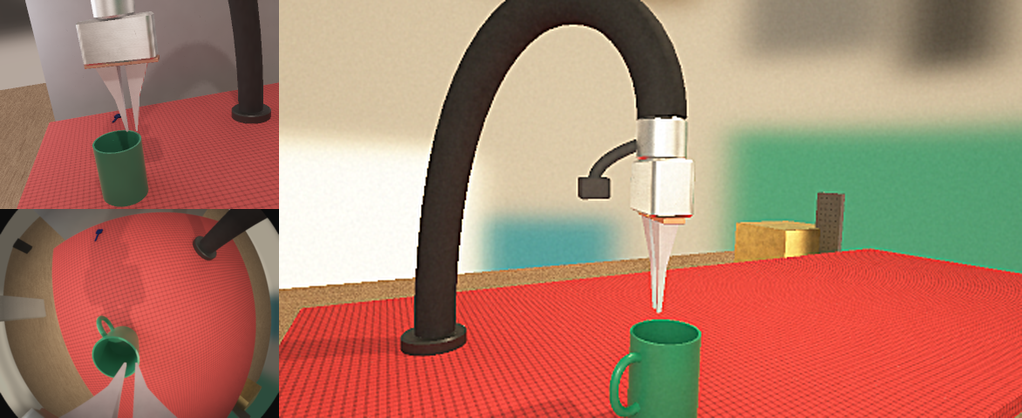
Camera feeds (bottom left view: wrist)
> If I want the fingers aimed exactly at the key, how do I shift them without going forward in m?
left: 0.116, then up: 0.322
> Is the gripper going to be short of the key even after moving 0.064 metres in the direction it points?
yes
